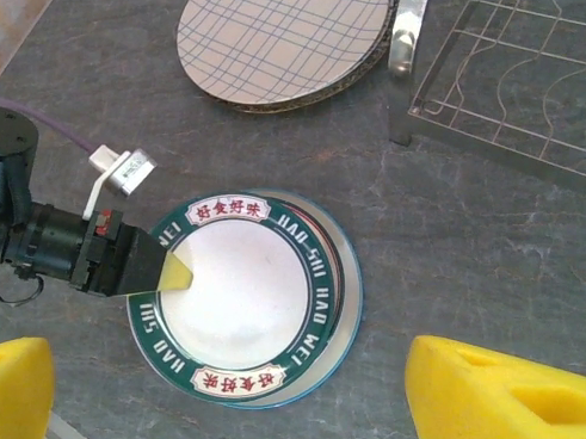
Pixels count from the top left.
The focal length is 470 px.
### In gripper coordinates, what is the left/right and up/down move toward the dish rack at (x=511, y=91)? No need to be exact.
Move the gripper 25 centimeters to the right and 4 centimeters down.

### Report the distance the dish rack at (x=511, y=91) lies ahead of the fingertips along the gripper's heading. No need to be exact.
34 centimeters along the approach axis.

